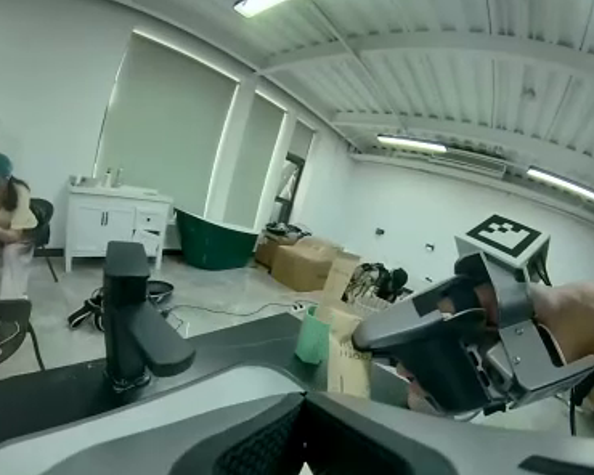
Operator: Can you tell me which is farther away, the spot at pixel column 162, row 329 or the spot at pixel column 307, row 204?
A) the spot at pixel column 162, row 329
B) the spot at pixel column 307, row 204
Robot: B) the spot at pixel column 307, row 204
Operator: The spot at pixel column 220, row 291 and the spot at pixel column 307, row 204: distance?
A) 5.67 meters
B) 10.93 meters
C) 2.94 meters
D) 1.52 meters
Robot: C) 2.94 meters
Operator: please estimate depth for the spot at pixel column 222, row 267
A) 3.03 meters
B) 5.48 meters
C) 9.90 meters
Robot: A) 3.03 meters
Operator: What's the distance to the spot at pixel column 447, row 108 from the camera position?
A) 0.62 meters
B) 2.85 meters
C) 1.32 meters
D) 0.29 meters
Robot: B) 2.85 meters
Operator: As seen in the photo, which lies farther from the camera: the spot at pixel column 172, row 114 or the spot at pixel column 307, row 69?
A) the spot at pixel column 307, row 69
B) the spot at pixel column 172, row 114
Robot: A) the spot at pixel column 307, row 69
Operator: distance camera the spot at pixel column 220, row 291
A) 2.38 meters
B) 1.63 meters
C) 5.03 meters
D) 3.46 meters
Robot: A) 2.38 meters
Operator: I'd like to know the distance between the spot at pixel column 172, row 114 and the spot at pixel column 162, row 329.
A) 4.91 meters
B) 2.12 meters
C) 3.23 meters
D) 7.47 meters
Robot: C) 3.23 meters
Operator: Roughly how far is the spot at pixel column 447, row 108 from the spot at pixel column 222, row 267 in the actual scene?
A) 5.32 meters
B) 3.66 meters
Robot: B) 3.66 meters
